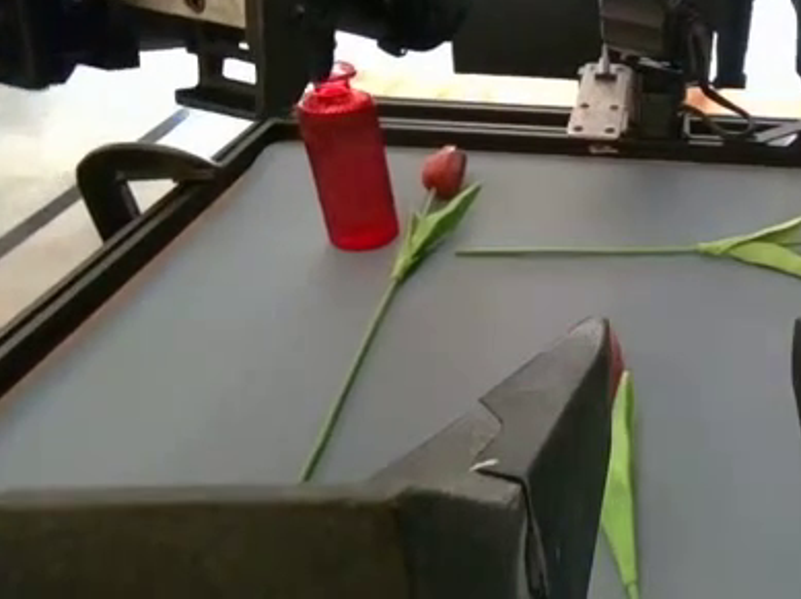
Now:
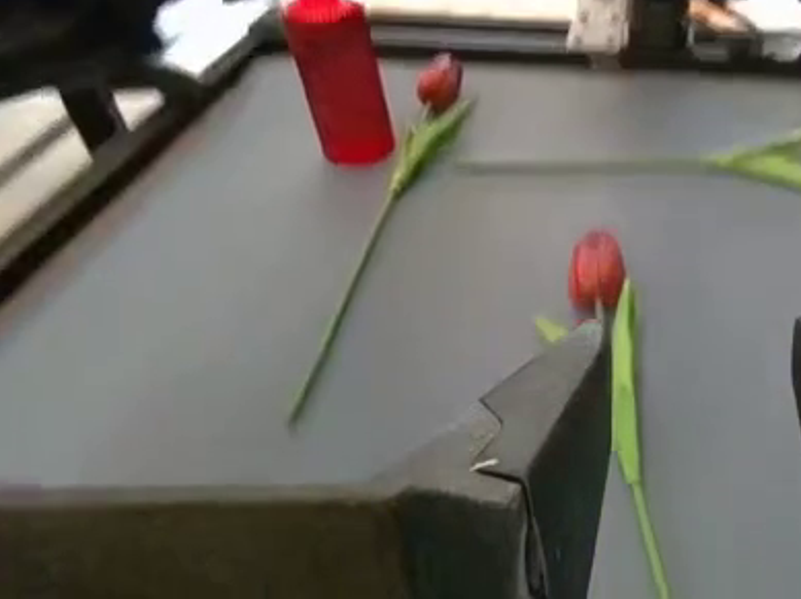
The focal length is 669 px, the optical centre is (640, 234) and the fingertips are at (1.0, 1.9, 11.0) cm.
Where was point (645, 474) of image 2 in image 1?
[641, 573]
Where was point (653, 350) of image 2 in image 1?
[650, 446]
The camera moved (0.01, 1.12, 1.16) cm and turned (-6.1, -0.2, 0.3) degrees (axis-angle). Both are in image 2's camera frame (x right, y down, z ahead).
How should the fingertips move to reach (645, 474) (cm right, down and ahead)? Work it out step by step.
Match in image 1: (641, 573)
Lens distortion: small, but the shift is too small to rely on once the turn is undone
Estimated depth ~ 30.7 cm
Right of the camera = (x - centre x) * depth / focal length = (645 - 640) * 30.7 / 669 = 0.2 cm
Down from the camera = (y - centre y) * depth / focal length = (474 - 234) * 30.7 / 669 = 11.0 cm
From the fingertips = (right, down, depth) - fingertips = (0.2, 11.0, 30.7) - (1.0, 1.9, 11.0) = (-0.8, 9.1, 19.7) cm
Is that point where the fingertips would close? no
